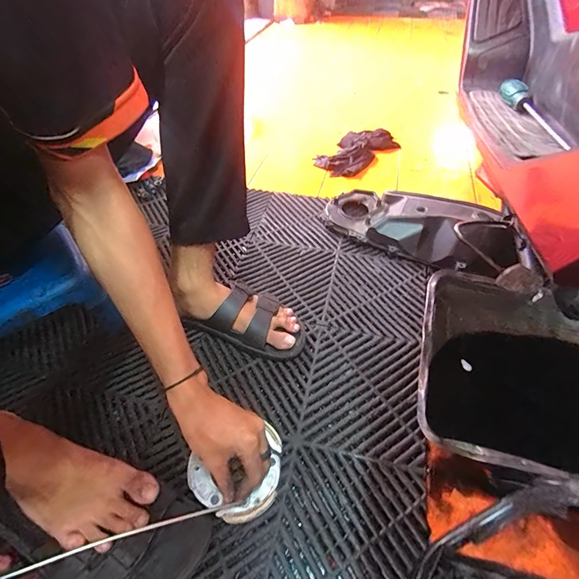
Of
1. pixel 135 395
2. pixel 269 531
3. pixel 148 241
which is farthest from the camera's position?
pixel 135 395

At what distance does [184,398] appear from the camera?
0.366 m

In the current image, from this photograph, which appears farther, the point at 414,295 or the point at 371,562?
the point at 414,295

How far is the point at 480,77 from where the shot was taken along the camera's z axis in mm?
599

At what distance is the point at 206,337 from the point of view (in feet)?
1.905

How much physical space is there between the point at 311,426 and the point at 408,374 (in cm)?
17.4

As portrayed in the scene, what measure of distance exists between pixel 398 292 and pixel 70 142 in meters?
0.561

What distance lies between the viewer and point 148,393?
0.515 m

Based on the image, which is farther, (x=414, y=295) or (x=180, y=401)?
(x=414, y=295)

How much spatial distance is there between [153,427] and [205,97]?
1.472 ft

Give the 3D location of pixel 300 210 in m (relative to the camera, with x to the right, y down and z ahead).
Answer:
(0.028, -0.199, 0.825)

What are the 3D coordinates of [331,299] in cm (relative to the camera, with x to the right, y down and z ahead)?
(8.1, 1.8, 63.8)

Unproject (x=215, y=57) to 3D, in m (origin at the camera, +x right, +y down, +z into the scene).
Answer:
(-0.081, -0.256, 0.363)

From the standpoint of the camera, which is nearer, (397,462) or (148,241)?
(148,241)

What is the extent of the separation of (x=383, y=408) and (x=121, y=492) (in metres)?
0.365

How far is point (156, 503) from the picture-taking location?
0.403m

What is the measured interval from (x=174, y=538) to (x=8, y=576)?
151 millimetres

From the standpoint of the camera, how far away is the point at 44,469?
375 mm

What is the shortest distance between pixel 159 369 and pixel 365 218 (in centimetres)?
54.6

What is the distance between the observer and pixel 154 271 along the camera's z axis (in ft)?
1.193

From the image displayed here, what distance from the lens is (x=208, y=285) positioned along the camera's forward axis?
53.0 cm

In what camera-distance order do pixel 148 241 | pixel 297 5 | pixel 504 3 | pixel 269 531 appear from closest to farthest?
pixel 148 241 → pixel 269 531 → pixel 504 3 → pixel 297 5

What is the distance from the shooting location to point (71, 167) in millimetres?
314
